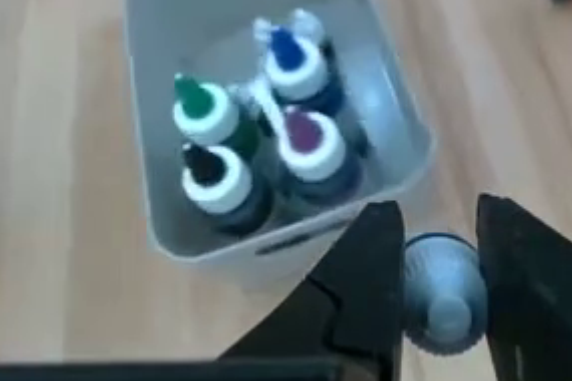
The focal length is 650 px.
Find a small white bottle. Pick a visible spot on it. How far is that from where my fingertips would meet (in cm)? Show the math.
Where the fingertips would meet: at (432, 216), depth ≈ 11.0 cm
Small white bottle: at (440, 293), depth ≈ 9.1 cm
Forward = object depth - fingertip depth = 9.1 - 11.0 = -1.9 cm
Right of the fingertips ≈ -0.1 cm
Down from the fingertips ≈ 0.8 cm
Distance = sqrt(forward^2 + right^2 + down^2) = sqrt((-1.9)^2 + (-0.1)^2 + 0.8^2) = 2.1 cm
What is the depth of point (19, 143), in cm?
44.0
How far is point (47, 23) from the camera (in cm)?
49.2
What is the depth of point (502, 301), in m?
0.087
